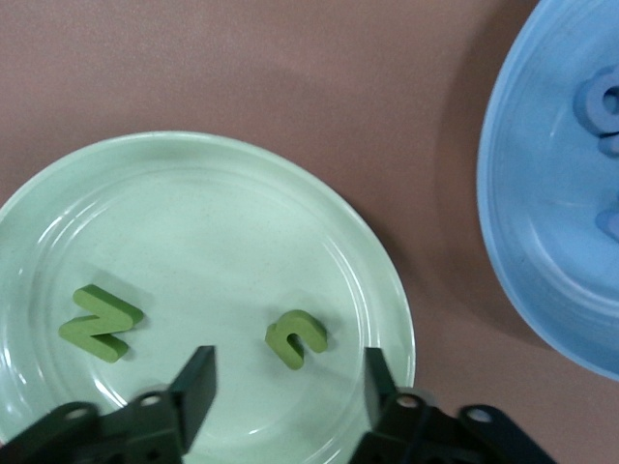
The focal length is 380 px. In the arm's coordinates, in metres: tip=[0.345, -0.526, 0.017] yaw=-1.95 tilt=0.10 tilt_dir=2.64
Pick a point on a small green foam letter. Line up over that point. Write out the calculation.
Small green foam letter: at (297, 324)
Going straight down, the gripper lands at: (291, 361)
Gap right in the image ≈ 0.003 m
Gap up in the image ≈ 0.019 m
Image right, in the arm's axes = (cos(yaw), sin(yaw)) = (cos(-1.95), sin(-1.95)) = (-0.370, -0.929)
Image up, in the arm's axes = (-sin(yaw), cos(yaw)) = (0.929, -0.370)
Move = gap right × image right + gap up × image up = 0.003 × (-0.370, -0.929) + 0.019 × (0.929, -0.370) = (0.017, -0.010) m
New position = tip + move = (0.345, -0.526) + (0.017, -0.010) = (0.362, -0.536) m
Length of the move = √(0.017² + (-0.010)²) = 0.01972 m
Lined up before moving (within 0.02 m)? 0.01972 < 0.02, so yes
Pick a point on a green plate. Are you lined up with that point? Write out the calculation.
Green plate: at (200, 227)
Going straight down, the gripper lands at: (291, 361)
Gap right in the image ≈ -0.041 m
Gap up in the image ≈ 0.064 m
Image right, in the arm's axes = (cos(yaw), sin(yaw)) = (cos(-1.95), sin(-1.95)) = (-0.370, -0.929)
Image up, in the arm's axes = (-sin(yaw), cos(yaw)) = (0.929, -0.370)
Move = gap right × image right + gap up × image up = -0.041 × (-0.370, -0.929) + 0.064 × (0.929, -0.370) = (0.075, 0.014) m
New position = tip + move = (0.345, -0.526) + (0.075, 0.014) = (0.420, -0.512) m
Length of the move = √(0.075² + 0.014²) = 0.076 m
Lined up (within 0.02 m)? 0.076 ≥ 0.02, so no
